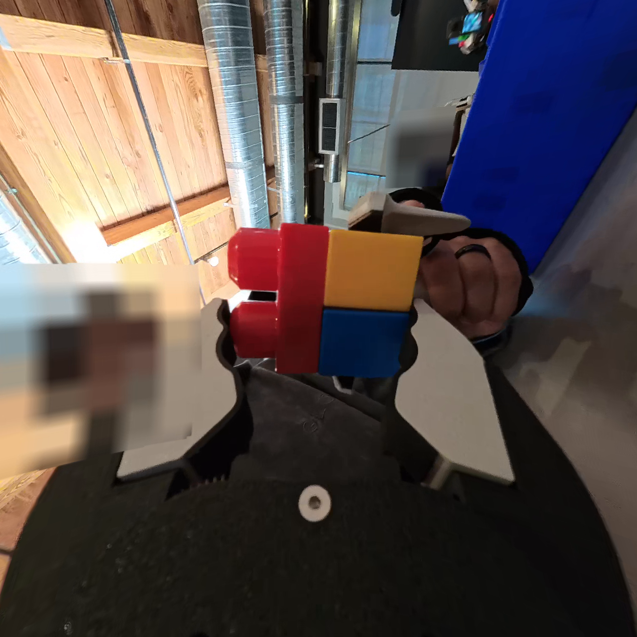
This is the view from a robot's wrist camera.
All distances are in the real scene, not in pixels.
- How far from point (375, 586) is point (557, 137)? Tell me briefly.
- roughly 29.4 centimeters
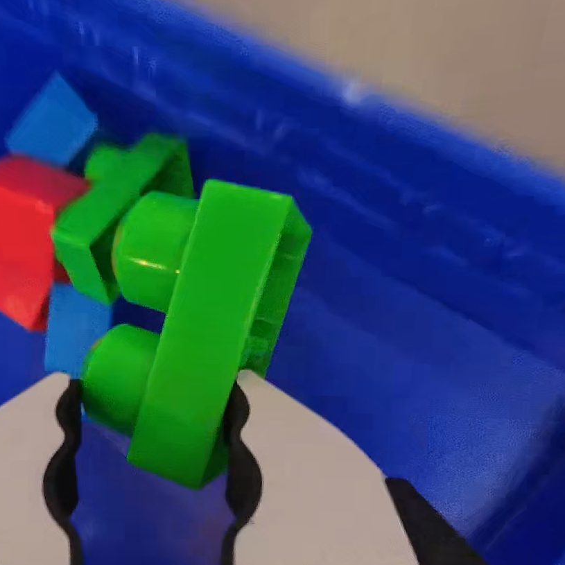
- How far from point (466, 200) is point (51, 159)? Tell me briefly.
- roughly 16.6 centimeters
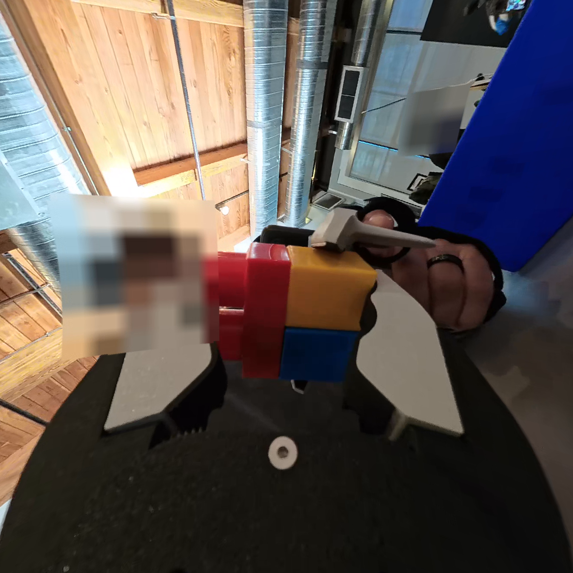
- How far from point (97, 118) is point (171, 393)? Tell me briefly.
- roughly 246.9 centimeters
